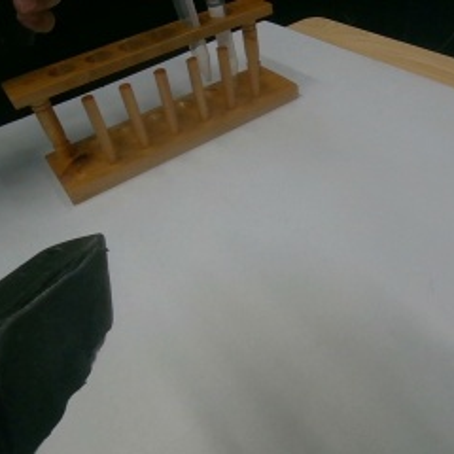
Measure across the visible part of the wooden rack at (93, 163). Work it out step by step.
Actual size ≈ 20.2 cm
Opposite edges: (50, 139), (260, 64)
Apparent size = √((260 - 50)² + (139 - 64)²) = 223 px
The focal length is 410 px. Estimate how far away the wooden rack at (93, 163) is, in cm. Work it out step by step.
Depth = focal length × actual size / apparent size = 410 × 20.2 / 223 = 37.1 cm
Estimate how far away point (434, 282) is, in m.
0.253
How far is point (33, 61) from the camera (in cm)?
48.5
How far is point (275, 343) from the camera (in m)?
0.235
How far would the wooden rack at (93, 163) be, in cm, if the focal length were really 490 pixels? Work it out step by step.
Depth = focal length × actual size / apparent size = 490 × 20.2 / 223 = 44.4 cm
